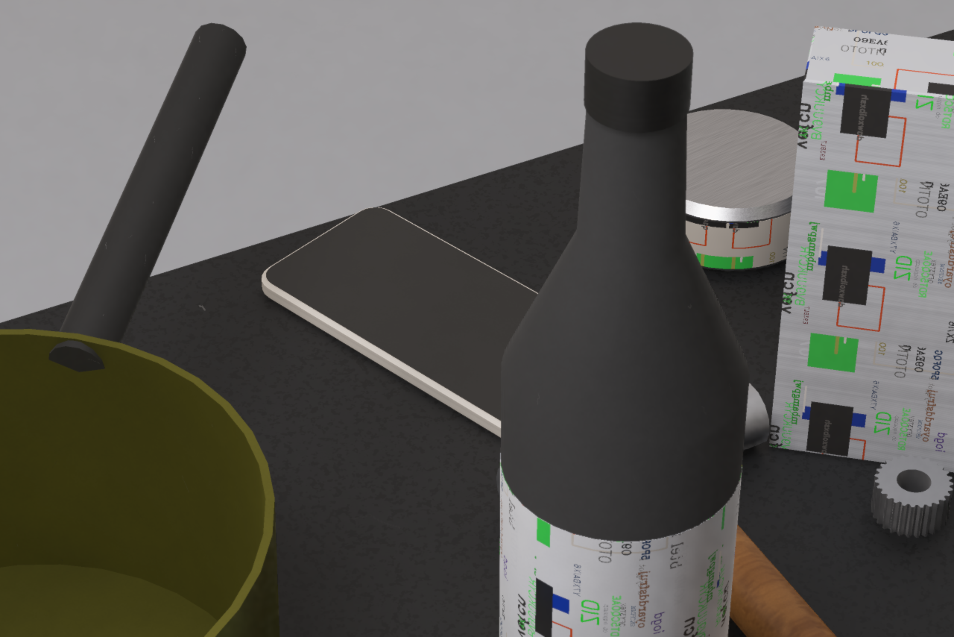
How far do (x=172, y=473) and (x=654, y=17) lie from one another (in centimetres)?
179.5

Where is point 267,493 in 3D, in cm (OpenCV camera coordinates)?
(-6.9, 5.8, 82.8)

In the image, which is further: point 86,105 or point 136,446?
point 86,105

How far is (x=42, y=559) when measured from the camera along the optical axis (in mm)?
959

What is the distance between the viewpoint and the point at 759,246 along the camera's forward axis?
3.599 feet

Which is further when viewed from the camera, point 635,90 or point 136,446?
point 136,446

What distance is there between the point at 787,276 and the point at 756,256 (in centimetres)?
13.8

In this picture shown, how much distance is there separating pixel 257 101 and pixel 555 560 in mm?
1785

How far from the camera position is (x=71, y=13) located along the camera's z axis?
2648 millimetres

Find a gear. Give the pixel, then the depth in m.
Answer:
(911, 496), 0.972 m

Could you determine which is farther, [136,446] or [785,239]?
[785,239]

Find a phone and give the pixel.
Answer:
(408, 306)

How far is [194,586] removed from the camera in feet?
3.08

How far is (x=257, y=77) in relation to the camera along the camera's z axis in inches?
100.43

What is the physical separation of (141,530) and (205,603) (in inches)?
1.43

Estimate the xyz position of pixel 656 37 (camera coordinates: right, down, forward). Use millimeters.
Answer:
(50, -78, 700)

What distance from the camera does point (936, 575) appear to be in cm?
96.1

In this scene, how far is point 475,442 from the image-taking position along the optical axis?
102.1 centimetres

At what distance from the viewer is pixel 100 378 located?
2.949 ft
